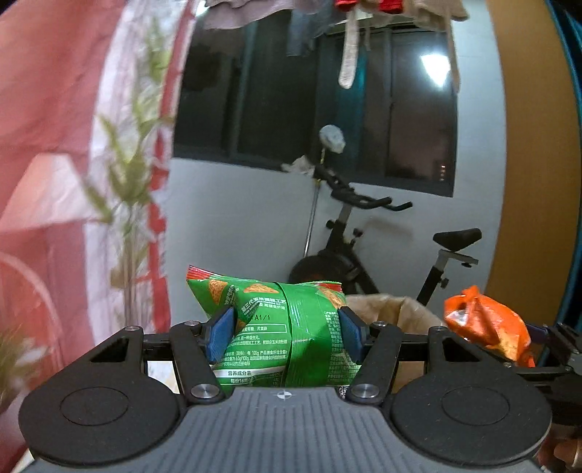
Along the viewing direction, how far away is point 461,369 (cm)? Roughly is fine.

6 cm.

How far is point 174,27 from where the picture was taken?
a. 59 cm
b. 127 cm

a

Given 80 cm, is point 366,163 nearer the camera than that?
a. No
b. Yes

a

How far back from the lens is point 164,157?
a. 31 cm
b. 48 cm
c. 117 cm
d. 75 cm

d

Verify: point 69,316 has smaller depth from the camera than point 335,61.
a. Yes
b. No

a

